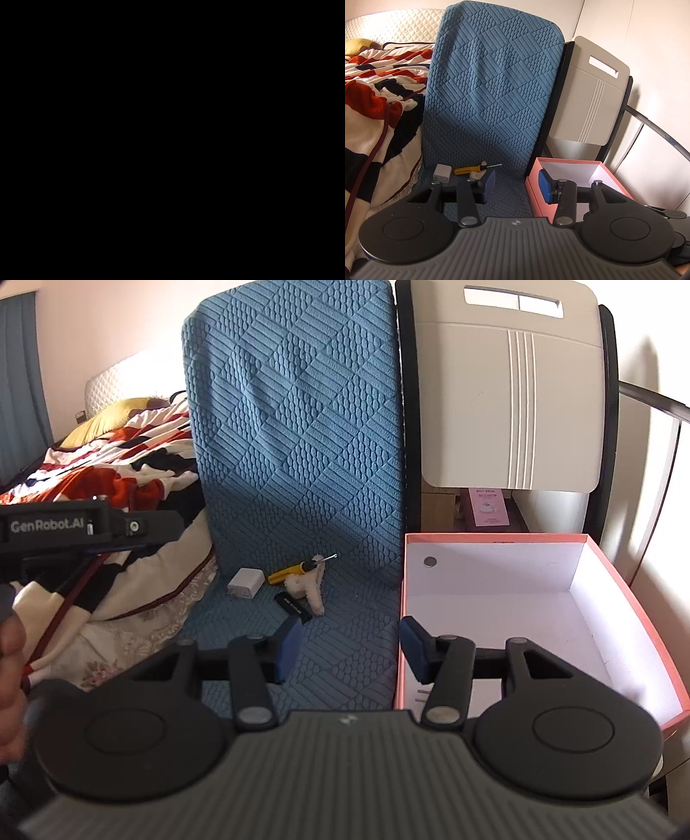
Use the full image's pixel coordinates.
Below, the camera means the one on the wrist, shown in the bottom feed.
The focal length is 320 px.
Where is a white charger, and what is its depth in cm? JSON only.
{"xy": [245, 583], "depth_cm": 53.8}
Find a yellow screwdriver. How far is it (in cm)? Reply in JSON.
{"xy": [298, 571], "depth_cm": 52.6}
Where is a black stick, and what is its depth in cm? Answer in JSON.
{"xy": [295, 608], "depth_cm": 50.5}
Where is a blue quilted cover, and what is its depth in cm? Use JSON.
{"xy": [294, 422], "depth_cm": 44.5}
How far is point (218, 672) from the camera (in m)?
0.084
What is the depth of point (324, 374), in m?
0.400
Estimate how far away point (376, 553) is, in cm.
51.1
